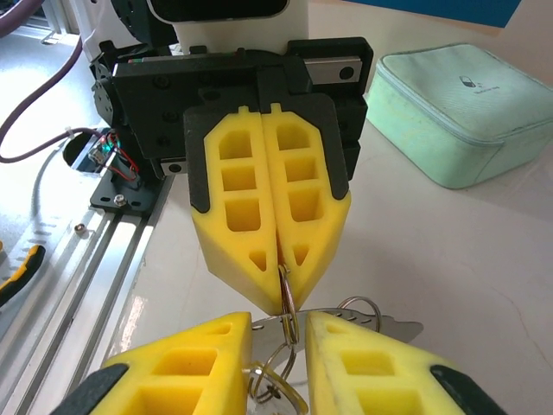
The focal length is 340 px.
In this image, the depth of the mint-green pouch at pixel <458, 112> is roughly 45 centimetres.
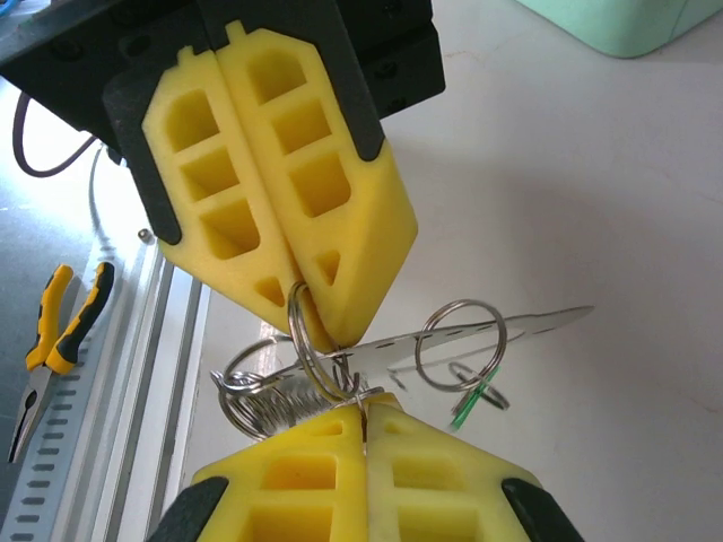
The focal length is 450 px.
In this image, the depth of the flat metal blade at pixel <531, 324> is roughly 31 centimetres.
